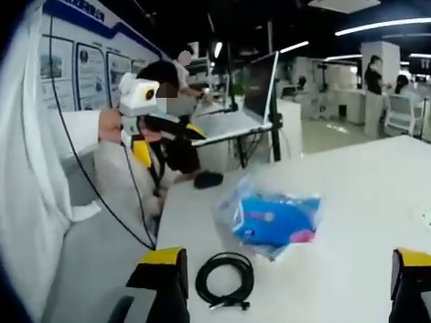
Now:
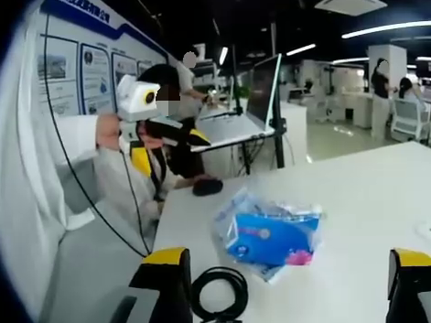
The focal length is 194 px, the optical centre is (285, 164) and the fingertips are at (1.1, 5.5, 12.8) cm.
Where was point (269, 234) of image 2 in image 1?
[273, 217]
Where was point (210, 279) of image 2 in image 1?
[216, 265]
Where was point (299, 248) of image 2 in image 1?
[303, 227]
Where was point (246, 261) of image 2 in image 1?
[252, 243]
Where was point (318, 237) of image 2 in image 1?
[320, 217]
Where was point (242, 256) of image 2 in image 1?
[249, 238]
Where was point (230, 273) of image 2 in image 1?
[235, 258]
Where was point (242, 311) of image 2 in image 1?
[249, 293]
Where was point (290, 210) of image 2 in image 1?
[291, 197]
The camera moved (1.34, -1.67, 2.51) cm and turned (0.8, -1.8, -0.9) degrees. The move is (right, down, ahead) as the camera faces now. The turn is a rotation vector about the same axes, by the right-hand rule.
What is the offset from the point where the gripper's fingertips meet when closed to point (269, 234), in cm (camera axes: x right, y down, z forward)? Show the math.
Same point in image 1: (273, 217)
Lens distortion: too large to triangulate
Depth by eye ≈ 27.1 cm
Right of the camera ≈ -2.3 cm
Down from the camera ≈ 10.4 cm
From the fingertips = (right, down, depth) − fingertips = (-2.3, 10.4, 27.1) − (1.1, 5.5, 12.8) = (-3.4, 4.9, 14.3) cm
Between the fingers? no
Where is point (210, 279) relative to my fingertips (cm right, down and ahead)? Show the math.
Same point in image 1: (216, 265)
Lens distortion: too large to triangulate
Depth by eye ≈ 27.8 cm
Right of the camera ≈ -13.0 cm
Down from the camera ≈ 20.3 cm
From the fingertips = (right, down, depth) − fingertips = (-13.0, 20.3, 27.8) − (1.1, 5.5, 12.8) = (-14.1, 14.8, 15.0) cm
Between the fingers? no
